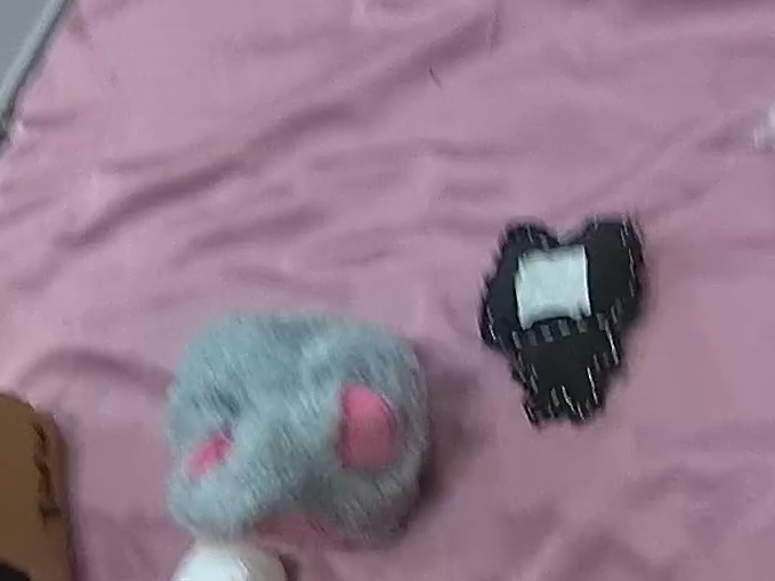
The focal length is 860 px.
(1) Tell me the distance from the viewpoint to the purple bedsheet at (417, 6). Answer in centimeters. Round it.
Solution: Roughly 35 cm.
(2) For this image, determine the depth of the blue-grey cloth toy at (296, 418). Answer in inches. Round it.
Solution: Around 9 in.
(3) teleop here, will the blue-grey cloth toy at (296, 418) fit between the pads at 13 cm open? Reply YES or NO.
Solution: YES
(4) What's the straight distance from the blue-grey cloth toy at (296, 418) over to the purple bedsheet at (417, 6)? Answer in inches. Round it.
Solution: I get 9 in.
